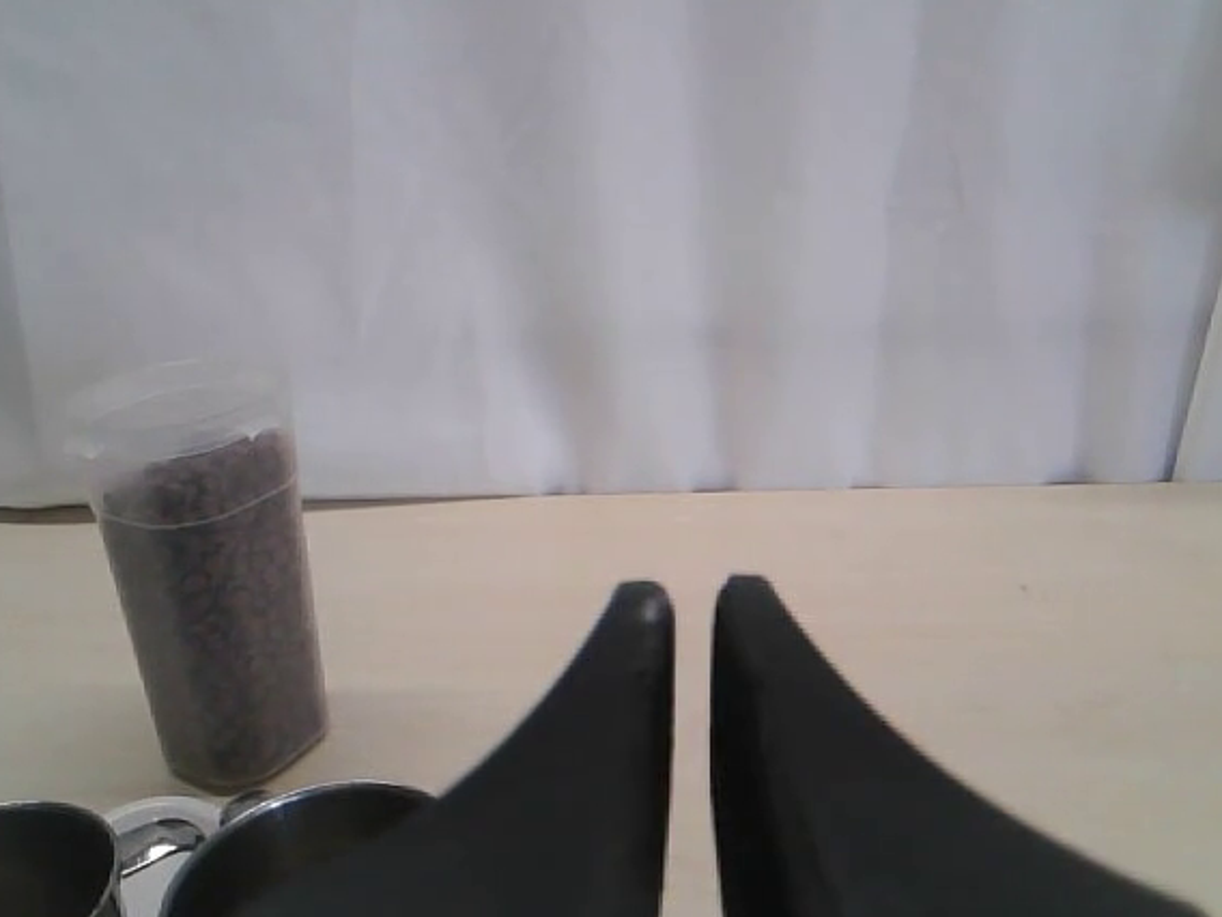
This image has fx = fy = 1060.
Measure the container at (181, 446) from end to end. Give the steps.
Actual size ≈ 18.2 cm
Opposite edges: (159, 366), (285, 764)
Apparent size = √((285 − 159)² + (764 − 366)²) = 417 px
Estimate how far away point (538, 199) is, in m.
0.664
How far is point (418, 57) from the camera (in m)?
0.633
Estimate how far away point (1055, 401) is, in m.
0.714
